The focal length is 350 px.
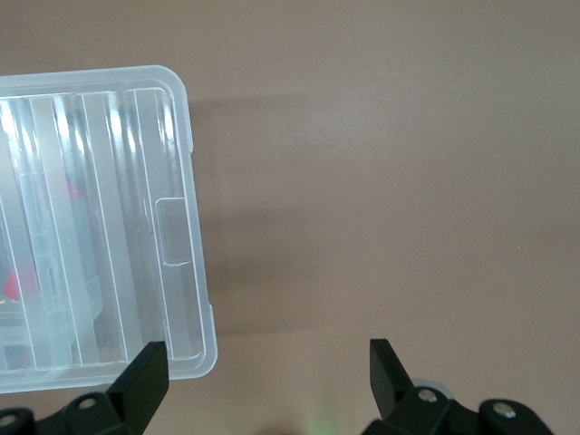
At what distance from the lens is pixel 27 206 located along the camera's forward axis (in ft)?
1.50

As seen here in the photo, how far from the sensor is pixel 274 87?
0.57 metres

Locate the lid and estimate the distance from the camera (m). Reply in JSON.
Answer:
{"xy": [100, 227], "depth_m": 0.460}

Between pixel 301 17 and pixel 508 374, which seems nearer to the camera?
pixel 301 17

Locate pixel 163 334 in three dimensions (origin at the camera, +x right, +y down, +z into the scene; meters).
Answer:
(-0.175, 0.158, 0.475)

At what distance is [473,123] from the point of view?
0.59m

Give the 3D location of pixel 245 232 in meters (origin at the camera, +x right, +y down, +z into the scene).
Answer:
(-0.082, 0.024, 0.612)

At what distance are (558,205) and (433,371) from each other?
0.38m

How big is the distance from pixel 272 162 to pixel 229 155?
0.07 meters

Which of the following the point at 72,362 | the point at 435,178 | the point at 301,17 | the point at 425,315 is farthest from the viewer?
the point at 425,315

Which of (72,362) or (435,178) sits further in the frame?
(435,178)

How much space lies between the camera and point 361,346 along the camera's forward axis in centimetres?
65.6

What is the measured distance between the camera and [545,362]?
0.67 meters

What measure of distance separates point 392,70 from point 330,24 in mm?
125

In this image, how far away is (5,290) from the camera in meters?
0.49

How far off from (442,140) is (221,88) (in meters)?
0.38

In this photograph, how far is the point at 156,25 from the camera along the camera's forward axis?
550 mm

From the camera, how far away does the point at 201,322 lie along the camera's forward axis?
45.8cm
